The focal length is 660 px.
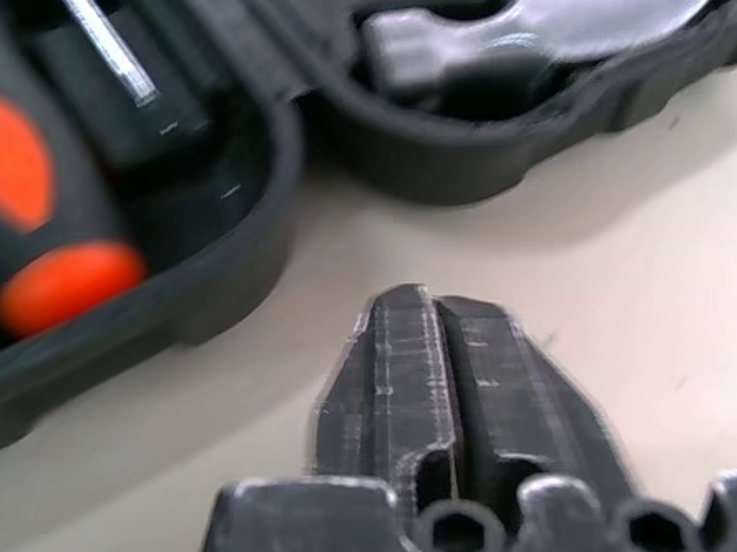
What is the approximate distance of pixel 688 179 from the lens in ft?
0.523

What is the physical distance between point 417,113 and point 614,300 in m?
0.058

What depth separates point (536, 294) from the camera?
13.8 centimetres

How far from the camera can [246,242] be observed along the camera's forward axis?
0.105 m

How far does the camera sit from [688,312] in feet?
0.453

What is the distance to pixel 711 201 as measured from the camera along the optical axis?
15.6 cm

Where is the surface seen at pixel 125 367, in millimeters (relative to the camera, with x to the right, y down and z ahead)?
(-43, 16, 116)

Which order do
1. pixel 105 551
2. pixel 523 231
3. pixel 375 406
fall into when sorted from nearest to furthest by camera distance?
pixel 375 406, pixel 105 551, pixel 523 231

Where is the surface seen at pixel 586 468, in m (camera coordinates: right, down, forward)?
(0.021, 0.019, 0.062)

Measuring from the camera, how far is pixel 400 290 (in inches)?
3.62

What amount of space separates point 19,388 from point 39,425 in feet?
0.077

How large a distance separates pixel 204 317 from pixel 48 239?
0.091ft

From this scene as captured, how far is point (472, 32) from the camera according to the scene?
0.484ft

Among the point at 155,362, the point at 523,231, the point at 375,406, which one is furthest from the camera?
the point at 523,231

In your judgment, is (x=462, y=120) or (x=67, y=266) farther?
(x=462, y=120)

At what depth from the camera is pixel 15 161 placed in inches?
4.48

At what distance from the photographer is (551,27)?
0.487 feet

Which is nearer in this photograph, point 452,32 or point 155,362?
point 155,362

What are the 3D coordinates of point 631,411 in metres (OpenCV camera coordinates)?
(0.051, 0.026, 0.125)

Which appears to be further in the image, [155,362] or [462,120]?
[462,120]

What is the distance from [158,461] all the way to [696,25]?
147 millimetres

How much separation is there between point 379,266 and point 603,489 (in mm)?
83

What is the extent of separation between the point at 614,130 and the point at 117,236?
114mm
